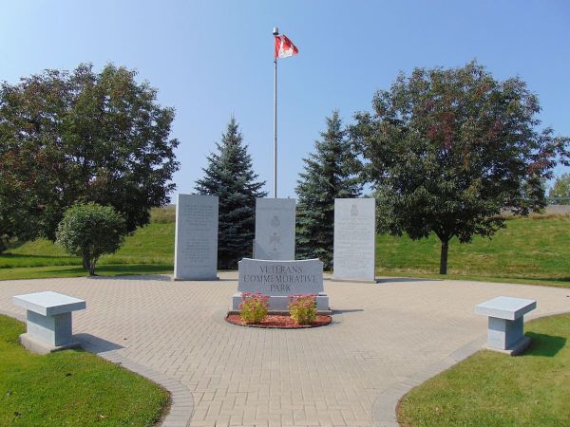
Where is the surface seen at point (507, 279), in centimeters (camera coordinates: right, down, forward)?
(804, 238, 1683)

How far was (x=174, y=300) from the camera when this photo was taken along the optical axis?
11.2m

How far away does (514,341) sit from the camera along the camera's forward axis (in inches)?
272

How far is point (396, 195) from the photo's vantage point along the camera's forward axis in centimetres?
1827

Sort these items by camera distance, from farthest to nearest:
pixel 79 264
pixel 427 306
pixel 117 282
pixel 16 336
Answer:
pixel 79 264, pixel 117 282, pixel 427 306, pixel 16 336

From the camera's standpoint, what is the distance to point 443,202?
17484 millimetres

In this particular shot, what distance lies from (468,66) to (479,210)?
19.7ft

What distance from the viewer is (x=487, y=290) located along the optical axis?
44.3ft

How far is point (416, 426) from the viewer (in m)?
4.22

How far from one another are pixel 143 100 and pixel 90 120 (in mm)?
2721

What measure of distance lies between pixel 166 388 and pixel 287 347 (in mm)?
2304

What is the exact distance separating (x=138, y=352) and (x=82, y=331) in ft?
5.66

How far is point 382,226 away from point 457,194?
137 inches

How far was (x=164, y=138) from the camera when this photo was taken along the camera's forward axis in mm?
22750

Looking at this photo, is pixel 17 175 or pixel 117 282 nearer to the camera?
pixel 117 282

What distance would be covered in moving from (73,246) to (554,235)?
2787 cm

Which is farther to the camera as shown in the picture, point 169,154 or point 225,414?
point 169,154

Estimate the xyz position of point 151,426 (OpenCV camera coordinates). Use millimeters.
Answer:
(-1178, 1882, 4113)

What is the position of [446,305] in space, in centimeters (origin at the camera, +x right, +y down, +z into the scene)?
(381, 216, 1097)

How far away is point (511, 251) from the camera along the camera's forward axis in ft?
89.5

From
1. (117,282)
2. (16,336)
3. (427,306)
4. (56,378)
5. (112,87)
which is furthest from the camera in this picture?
(112,87)

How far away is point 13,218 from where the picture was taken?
67.4 ft

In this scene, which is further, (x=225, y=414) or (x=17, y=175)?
(x=17, y=175)
